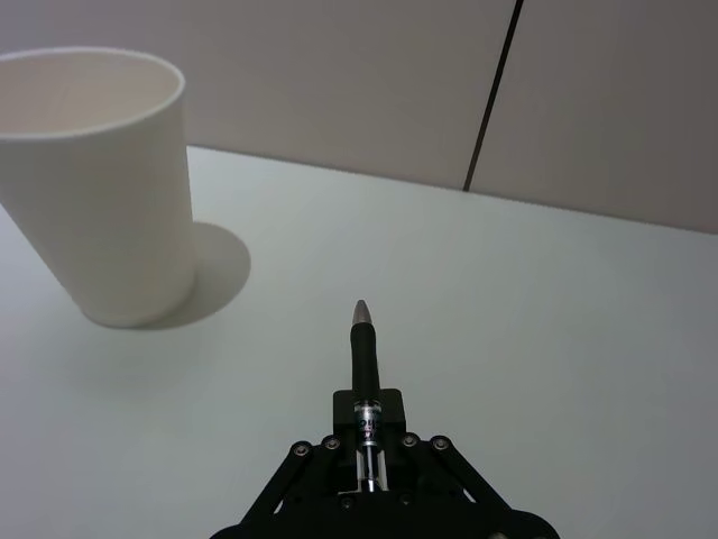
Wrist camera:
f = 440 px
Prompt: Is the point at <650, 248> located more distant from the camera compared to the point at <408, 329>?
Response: Yes.

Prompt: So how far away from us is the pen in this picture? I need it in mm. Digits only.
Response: 168

